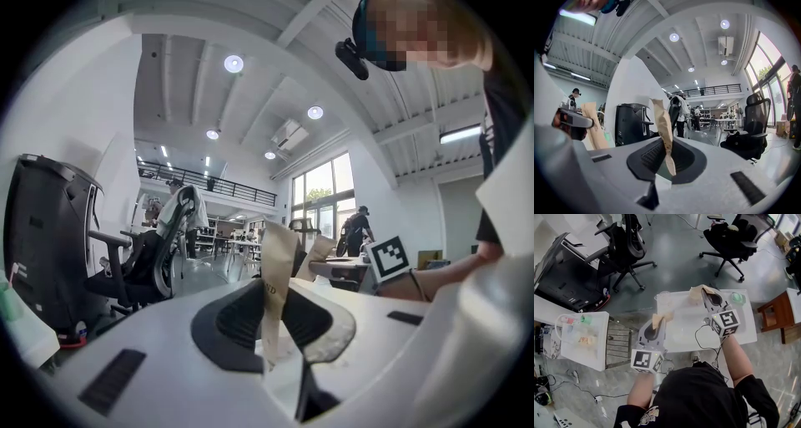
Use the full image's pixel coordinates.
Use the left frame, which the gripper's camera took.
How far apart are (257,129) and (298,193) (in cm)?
364.1

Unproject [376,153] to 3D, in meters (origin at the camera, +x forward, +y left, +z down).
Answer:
(1.648, -1.886, -1.058)

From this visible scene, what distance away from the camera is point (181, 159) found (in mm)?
5560

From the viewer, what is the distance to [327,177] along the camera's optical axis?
4716 millimetres

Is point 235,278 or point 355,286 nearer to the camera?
point 355,286

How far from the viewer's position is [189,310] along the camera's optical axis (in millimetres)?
56

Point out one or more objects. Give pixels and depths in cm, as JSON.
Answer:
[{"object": "thin tan-wrapped toothbrush", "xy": [276, 268], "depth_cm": 8.7}]

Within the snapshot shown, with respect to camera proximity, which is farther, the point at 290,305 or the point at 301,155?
the point at 301,155

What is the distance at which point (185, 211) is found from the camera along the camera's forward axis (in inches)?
27.97

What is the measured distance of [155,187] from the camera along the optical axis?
4.32 meters

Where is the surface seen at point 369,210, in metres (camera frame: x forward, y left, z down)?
(3.099, -2.995, -0.092)

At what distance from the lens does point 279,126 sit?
194.14 inches

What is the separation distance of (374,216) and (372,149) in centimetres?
221.2

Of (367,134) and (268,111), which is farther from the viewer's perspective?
(268,111)

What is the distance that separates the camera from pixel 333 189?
4426 millimetres

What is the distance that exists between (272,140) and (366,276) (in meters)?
5.92

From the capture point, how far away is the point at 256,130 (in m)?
5.21

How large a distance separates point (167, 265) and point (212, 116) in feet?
21.50
